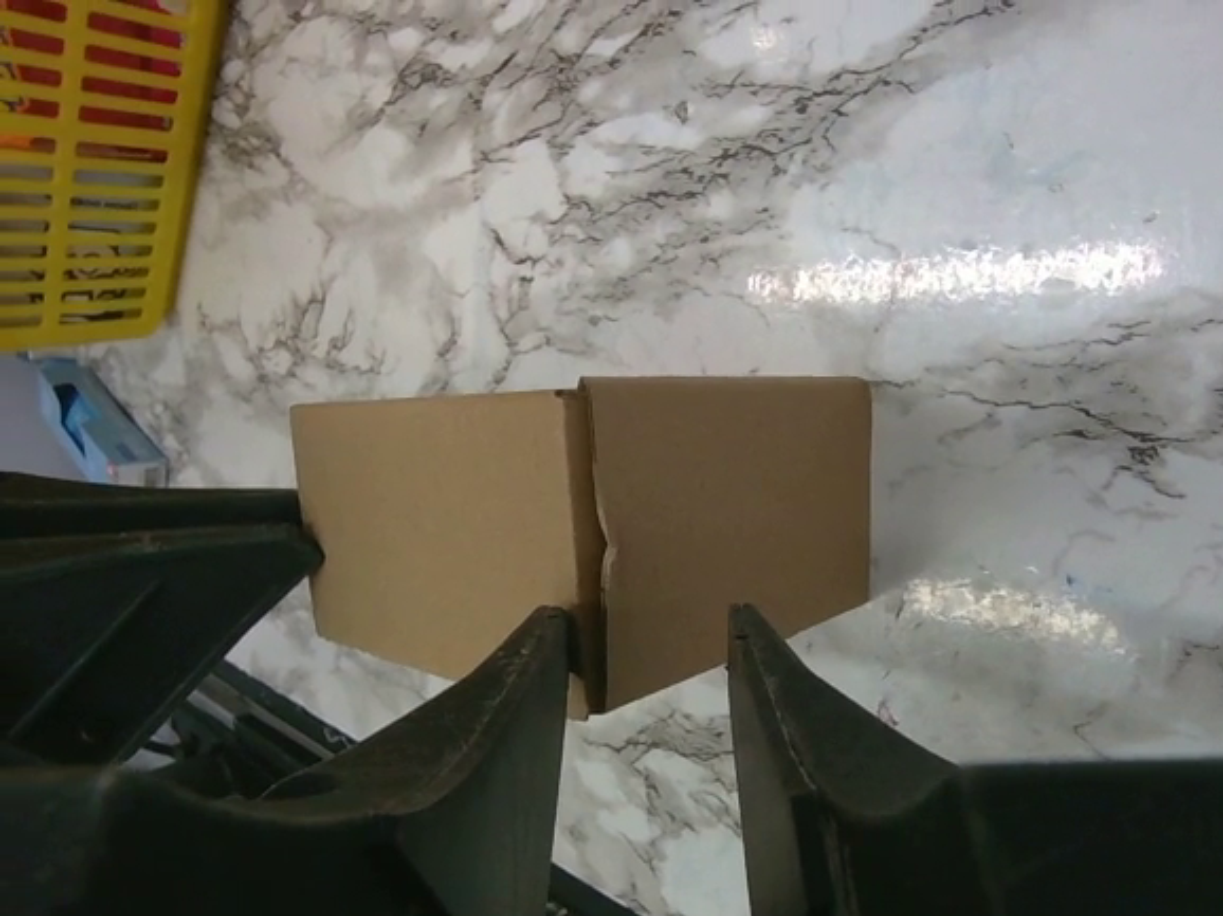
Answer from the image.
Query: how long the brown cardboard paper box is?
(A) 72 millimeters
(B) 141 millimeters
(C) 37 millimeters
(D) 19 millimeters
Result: (B) 141 millimeters
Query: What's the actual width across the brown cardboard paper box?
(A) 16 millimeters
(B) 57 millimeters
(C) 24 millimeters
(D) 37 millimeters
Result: (B) 57 millimeters
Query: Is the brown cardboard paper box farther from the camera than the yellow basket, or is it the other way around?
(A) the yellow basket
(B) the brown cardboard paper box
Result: (A) the yellow basket
